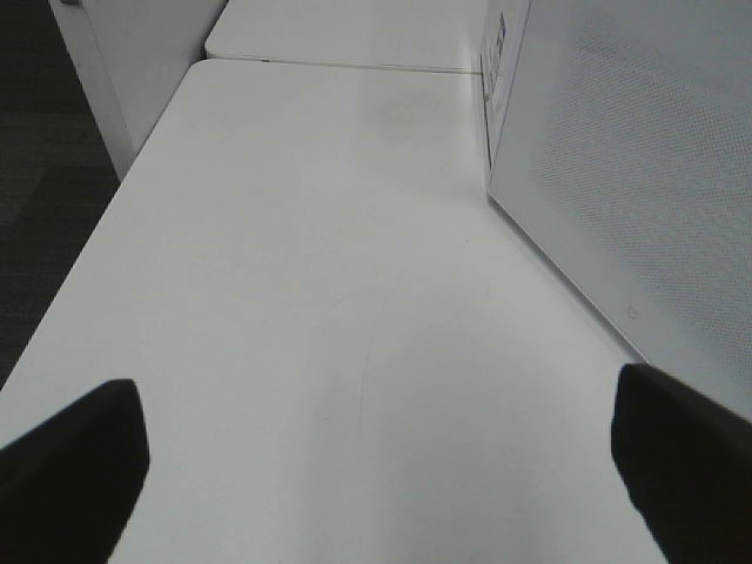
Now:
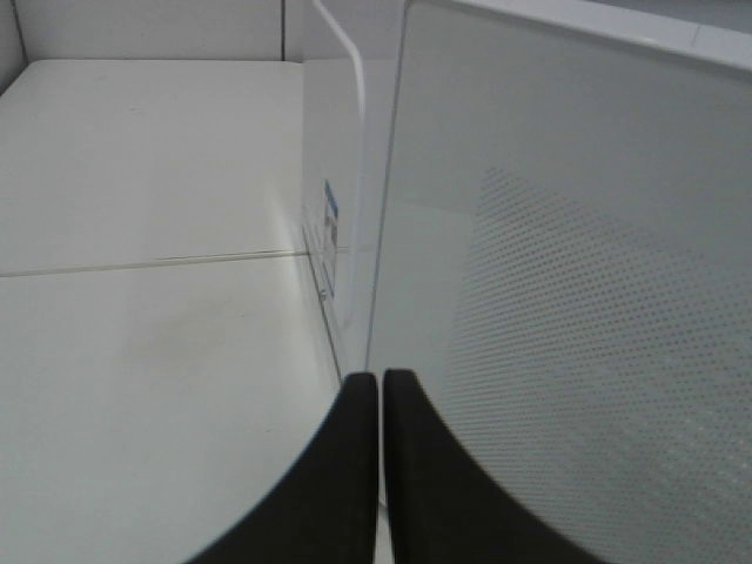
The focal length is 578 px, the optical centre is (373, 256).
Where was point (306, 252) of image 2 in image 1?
[480, 72]
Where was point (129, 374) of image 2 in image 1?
[363, 129]
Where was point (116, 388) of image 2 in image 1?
[356, 135]
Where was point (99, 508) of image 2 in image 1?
[349, 186]
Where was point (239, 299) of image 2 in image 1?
[430, 97]
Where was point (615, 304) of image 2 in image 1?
[620, 71]
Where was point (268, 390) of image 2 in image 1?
[442, 150]
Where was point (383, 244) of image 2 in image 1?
[522, 45]
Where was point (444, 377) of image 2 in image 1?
[542, 123]
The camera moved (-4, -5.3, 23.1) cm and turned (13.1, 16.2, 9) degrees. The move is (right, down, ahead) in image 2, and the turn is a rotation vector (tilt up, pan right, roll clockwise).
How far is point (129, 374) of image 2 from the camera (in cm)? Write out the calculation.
In image 1: (363, 129)
Lens distortion: small
Without the rotation = (363, 129) rotated by (-13.1, -16.2, -9) degrees = (186, 277)
Parallax in y = 277 - 374 = -97 px
Pixels from centre = 277 - 256 = 21 px
Depth = (focal length * move down - pixels from centre * move ahead) / parallax = (578 * (-5.3) - 21 * 23.1) / (-97) = (-3063.4 - 485.1) / (-97) = -3548.5 / (-97) = 36.6 cm
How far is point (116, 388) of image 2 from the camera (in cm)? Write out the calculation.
In image 1: (356, 135)
Lens distortion: small
Without the rotation = (356, 135) rotated by (-13.1, -16.2, -9) degrees = (179, 284)
Parallax in y = 284 - 388 = -104 px
Pixels from centre = 284 - 256 = 28 px
Depth = (focal length * move down - pixels from centre * move ahead) / parallax = (578 * (-5.3) - 28 * 23.1) / (-104) = (-3063.4 - 646.8) / (-104) = -3710.2 / (-104) = 35.7 cm
